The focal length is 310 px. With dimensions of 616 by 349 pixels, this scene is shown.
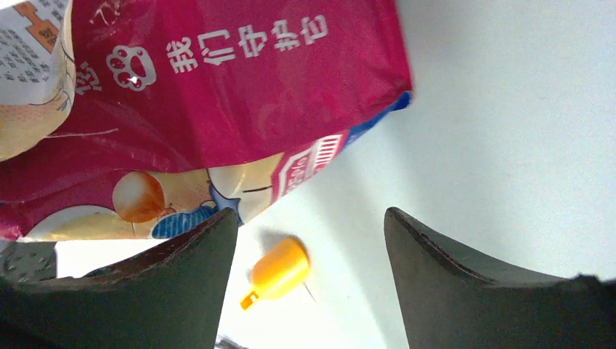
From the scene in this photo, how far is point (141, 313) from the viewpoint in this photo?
0.07 m

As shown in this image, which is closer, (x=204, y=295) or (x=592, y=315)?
(x=592, y=315)

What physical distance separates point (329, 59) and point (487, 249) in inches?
6.39

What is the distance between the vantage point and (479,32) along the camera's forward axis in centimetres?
17.2

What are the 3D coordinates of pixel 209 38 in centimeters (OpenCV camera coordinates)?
(-5.0, -6.7, 15.3)

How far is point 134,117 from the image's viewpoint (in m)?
0.17

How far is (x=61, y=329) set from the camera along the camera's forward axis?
5.1cm

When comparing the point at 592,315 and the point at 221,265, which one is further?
the point at 221,265

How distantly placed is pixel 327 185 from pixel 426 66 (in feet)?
0.49

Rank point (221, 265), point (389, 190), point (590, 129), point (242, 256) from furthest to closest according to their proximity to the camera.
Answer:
1. point (242, 256)
2. point (389, 190)
3. point (590, 129)
4. point (221, 265)

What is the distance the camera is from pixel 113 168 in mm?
144

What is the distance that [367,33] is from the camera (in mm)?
193

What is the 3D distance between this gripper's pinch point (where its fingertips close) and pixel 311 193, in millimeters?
184

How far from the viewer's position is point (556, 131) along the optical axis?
16.1 cm

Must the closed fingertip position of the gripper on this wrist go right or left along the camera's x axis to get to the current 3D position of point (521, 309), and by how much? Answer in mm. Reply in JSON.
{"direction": "right", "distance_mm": 36}

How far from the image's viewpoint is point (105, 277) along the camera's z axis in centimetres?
7.0

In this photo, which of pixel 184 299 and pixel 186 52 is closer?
pixel 184 299

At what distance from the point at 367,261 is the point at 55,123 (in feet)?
0.85

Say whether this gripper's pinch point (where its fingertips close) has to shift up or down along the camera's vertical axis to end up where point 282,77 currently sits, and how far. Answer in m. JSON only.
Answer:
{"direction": "up", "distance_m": 0.072}

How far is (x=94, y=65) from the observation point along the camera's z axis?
15.7 cm

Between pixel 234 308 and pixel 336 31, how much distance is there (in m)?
0.63

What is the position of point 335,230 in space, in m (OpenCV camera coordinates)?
(0.026, 0.057, 0.323)

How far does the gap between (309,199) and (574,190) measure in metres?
0.23

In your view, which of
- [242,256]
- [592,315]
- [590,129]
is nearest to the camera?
[592,315]

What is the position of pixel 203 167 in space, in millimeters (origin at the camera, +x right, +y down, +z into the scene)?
(-61, -4, 177)

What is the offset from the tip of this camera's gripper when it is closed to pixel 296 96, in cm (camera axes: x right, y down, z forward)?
(-0.7, -6.3, 2.8)

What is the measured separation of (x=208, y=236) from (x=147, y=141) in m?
0.09
